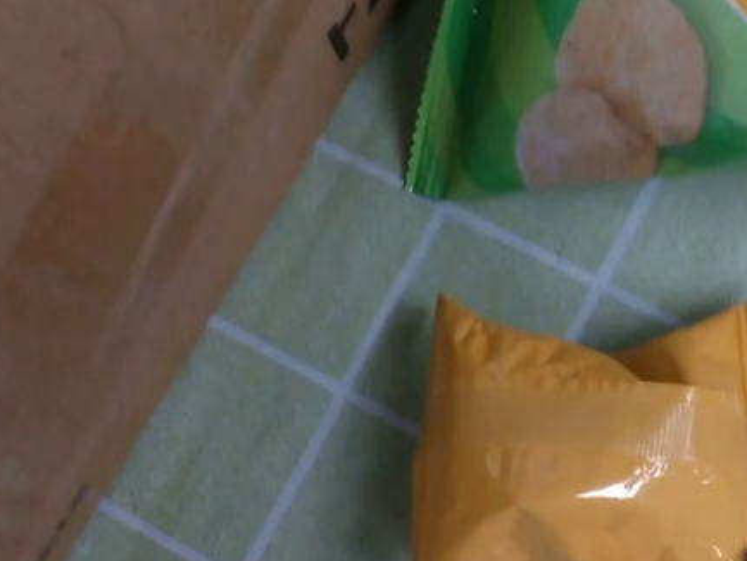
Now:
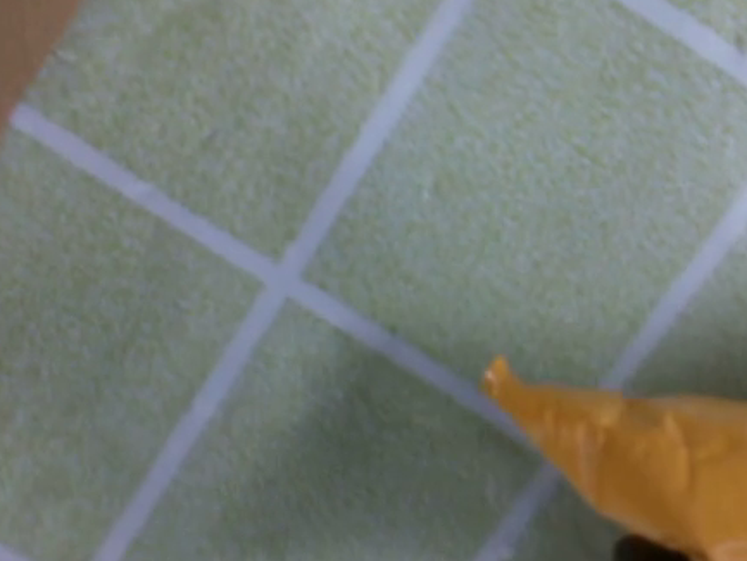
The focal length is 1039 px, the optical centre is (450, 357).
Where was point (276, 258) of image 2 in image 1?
[339, 380]
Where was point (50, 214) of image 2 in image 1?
[225, 368]
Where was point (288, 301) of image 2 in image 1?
[346, 402]
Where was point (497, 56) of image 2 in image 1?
[444, 271]
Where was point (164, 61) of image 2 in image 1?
[282, 289]
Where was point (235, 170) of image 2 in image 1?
[317, 337]
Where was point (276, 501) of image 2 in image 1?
[343, 513]
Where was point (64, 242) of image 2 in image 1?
[232, 381]
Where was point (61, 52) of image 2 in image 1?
[233, 288]
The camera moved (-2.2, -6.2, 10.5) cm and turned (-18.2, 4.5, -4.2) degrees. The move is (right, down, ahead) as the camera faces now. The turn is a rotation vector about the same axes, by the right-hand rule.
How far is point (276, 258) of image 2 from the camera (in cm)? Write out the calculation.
Match in image 1: (339, 380)
Lens distortion: small
Without the rotation = (339, 380) rotated by (18.2, -4.5, 4.2) degrees = (259, 27)
Disparity in y = 27 − 258 = -231 px
Pixels from centre = 27 − 357 = -330 px
Depth = (focal length × move down − pixels from centre × move ahead) / disparity = (1039 × (-6.2) − (-330) × 10.5) / (-231) = (-6441.8 − (-3465)) / (-231) = -2976.8 / (-231) = 12.9 cm
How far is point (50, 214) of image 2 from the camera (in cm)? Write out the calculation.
Match in image 1: (225, 368)
Lens distortion: small
Without the rotation = (225, 368) rotated by (18.2, -4.5, 4.2) degrees = (136, 3)
Disparity in y = 3 − 214 = -211 px
Pixels from centre = 3 − 357 = -354 px
Depth = (focal length × move down − pixels from centre × move ahead) / disparity = (1039 × (-6.2) − (-354) × 10.5) / (-211) = (-6441.8 − (-3717)) / (-211) = -2724.8 / (-211) = 12.9 cm
